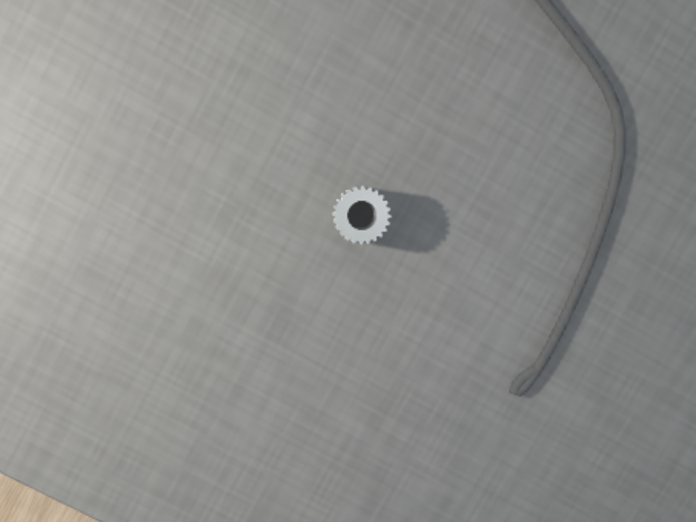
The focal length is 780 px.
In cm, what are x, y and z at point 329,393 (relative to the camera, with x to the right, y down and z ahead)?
(-0.9, 6.5, 38.0)

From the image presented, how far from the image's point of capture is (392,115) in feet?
1.211

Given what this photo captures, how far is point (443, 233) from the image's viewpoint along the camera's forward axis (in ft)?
1.230

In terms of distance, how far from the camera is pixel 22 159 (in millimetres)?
365

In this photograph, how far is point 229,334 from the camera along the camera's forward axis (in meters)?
0.376

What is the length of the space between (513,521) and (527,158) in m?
0.181

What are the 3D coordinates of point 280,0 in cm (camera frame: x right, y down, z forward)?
(-3.1, -11.9, 36.3)

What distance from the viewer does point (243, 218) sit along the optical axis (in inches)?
14.60

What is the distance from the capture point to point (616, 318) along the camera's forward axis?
38.1 cm

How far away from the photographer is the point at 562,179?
37.4 cm

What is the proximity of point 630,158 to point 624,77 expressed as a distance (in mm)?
38

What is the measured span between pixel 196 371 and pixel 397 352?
3.84 inches

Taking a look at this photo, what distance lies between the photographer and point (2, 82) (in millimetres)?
362

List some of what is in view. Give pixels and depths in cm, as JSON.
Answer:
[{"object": "gear", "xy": [377, 215], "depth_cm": 35.1}]
